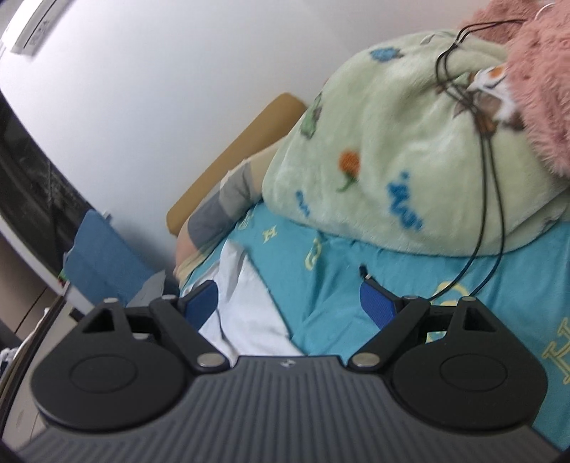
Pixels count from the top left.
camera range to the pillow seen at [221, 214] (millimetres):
861
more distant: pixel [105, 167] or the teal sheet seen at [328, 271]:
pixel [105, 167]
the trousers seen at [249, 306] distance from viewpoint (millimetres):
441
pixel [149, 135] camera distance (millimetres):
1119
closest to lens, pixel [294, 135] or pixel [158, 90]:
pixel [294, 135]
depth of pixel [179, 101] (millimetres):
1078
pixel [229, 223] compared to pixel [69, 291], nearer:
pixel [229, 223]
